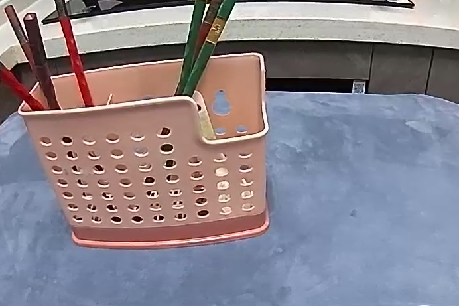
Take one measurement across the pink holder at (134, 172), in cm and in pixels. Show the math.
Real span ≈ 15.7 cm
Opposite edges: (139, 64), (157, 247)
Span in pixels = √((157 - 139)² + (247 - 64)²) = 184 px
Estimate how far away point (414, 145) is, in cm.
44.9
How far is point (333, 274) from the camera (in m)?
0.330
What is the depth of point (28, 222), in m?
0.392
